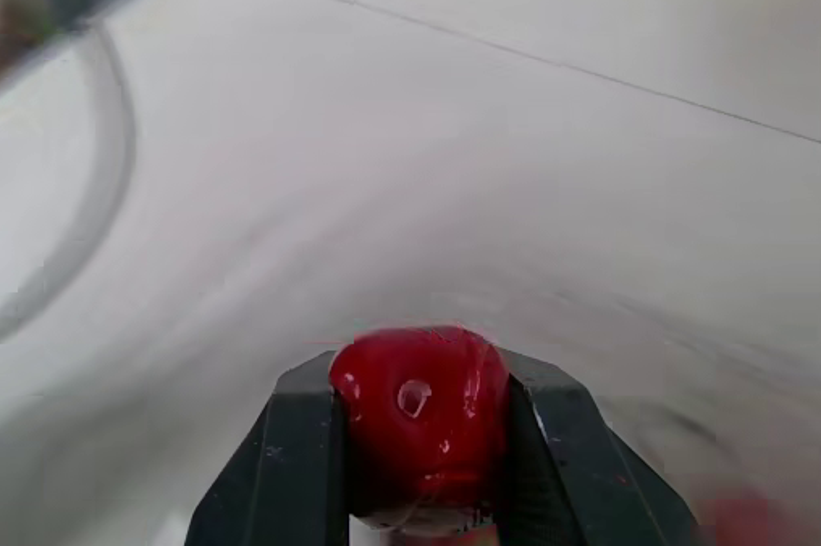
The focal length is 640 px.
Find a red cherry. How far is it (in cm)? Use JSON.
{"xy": [424, 391], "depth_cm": 7.6}
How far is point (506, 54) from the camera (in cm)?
35.9
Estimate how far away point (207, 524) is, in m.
0.063
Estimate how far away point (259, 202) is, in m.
0.353
